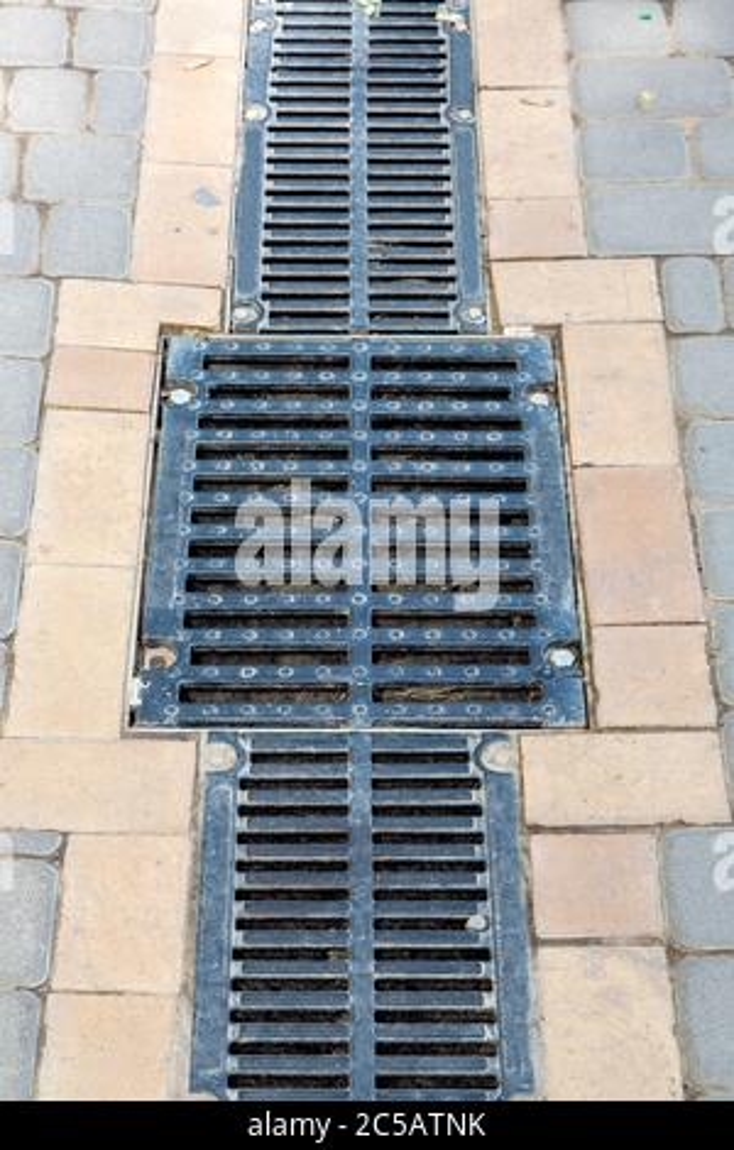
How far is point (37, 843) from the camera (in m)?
2.936
